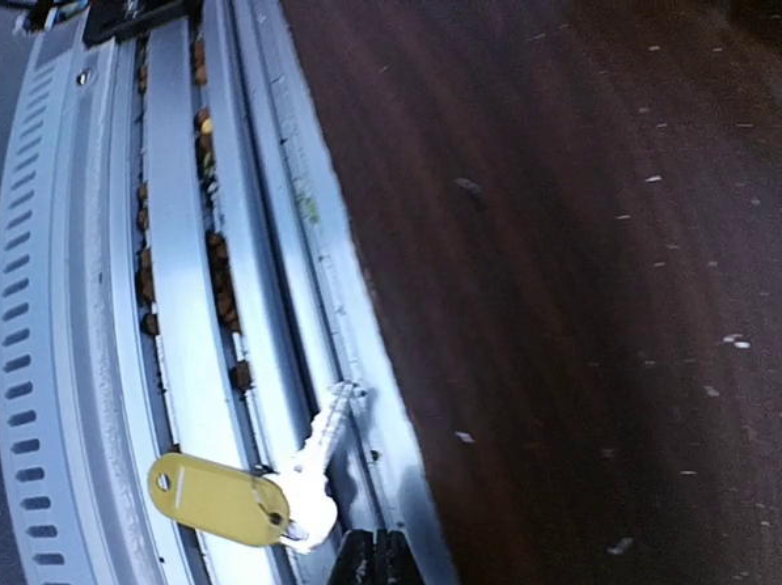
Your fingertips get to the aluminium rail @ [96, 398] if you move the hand 9.6 cm left, 0.6 cm up and 4.6 cm forward.
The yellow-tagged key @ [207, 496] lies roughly 5.8 cm from the fingertips.
